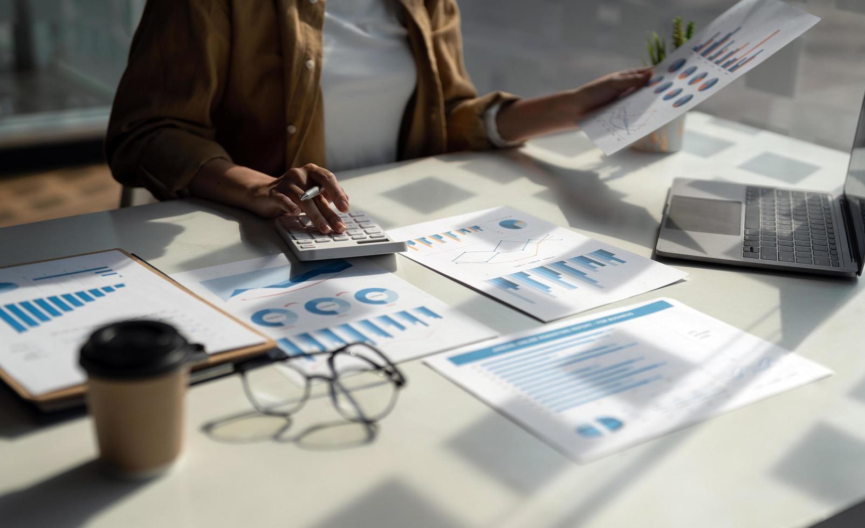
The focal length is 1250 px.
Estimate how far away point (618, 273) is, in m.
1.279
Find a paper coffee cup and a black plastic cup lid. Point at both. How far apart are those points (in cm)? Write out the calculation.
Paper coffee cup: at (137, 393), depth ~ 88.3 cm
Black plastic cup lid: at (135, 350), depth ~ 88.3 cm
Gap in the image plane ~ 3.1 cm
Depth gap = 88.3 - 88.3 = 0.0 cm
Distance = sqrt(gap in the image plane**2 + depth gap**2) = sqrt(3.1**2 + 0.0**2) = 3.1 cm
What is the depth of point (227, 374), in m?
1.037
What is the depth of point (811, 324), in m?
1.182
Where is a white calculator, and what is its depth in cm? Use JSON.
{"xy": [336, 242], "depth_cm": 128.4}
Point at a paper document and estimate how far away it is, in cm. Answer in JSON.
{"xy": [624, 375], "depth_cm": 105.7}
